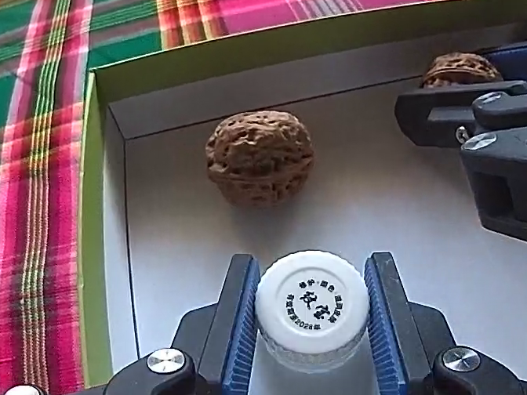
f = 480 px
To grasp the loose walnut seen at (260,158), what opening width is needed, in cm? -> 3.2cm
Which sits in front relative to the camera, the white cap seen at (310,302) or the loose walnut seen at (260,158)? -> the white cap
